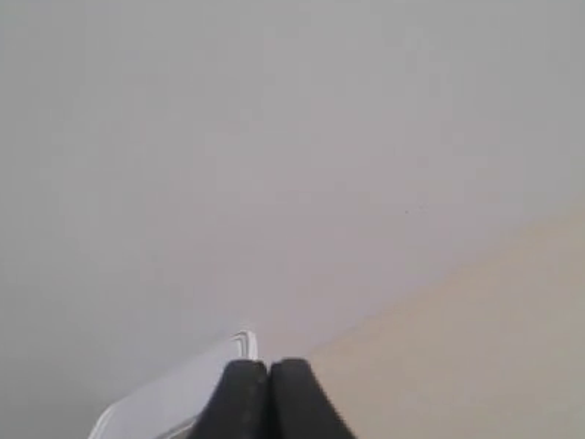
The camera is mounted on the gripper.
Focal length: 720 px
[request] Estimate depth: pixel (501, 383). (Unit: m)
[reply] 0.543
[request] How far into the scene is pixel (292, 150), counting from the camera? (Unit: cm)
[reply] 71.2
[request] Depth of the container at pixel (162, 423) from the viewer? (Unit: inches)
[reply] 26.3
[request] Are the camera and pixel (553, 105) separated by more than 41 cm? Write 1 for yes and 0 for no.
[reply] 1
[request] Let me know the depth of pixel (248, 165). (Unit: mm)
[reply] 715
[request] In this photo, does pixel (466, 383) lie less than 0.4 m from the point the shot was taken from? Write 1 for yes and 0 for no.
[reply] 0
